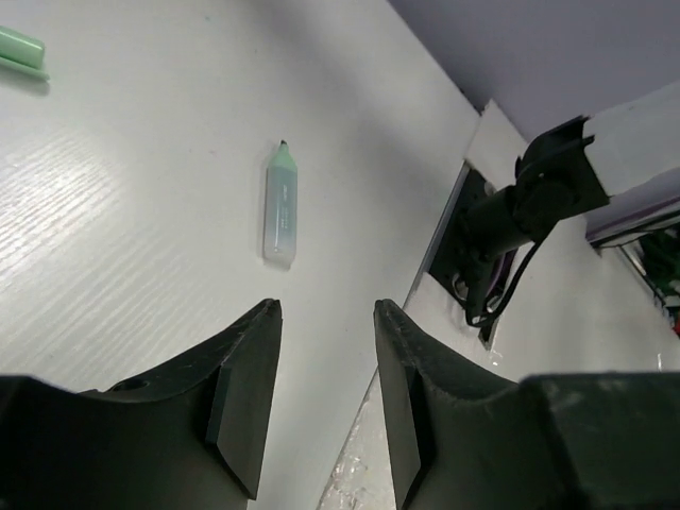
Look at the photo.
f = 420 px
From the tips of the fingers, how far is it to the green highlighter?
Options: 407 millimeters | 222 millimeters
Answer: 222 millimeters
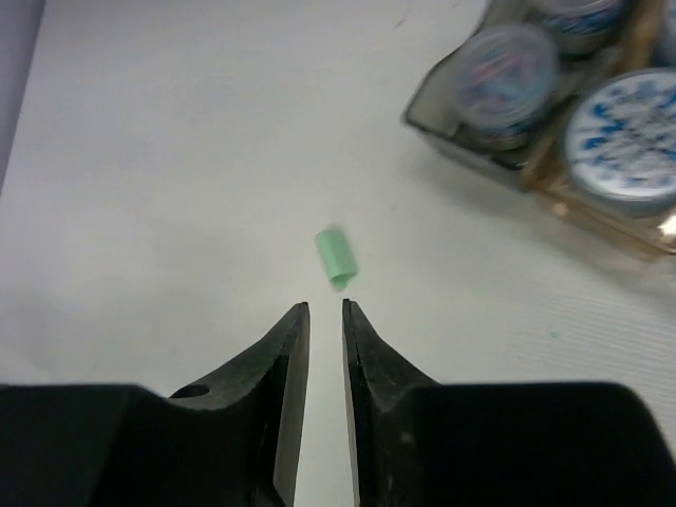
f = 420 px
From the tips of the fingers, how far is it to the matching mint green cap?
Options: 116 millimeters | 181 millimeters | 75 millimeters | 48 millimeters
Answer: 181 millimeters
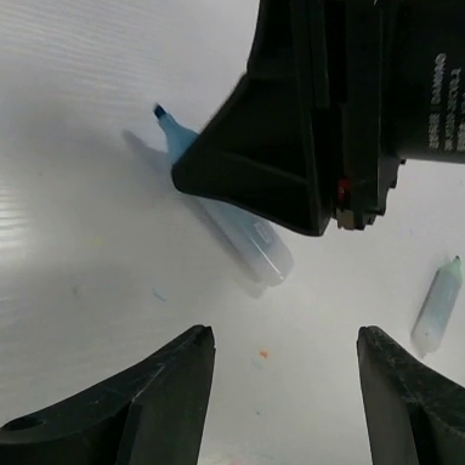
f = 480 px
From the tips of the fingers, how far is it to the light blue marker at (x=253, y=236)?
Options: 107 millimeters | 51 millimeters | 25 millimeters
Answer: 107 millimeters
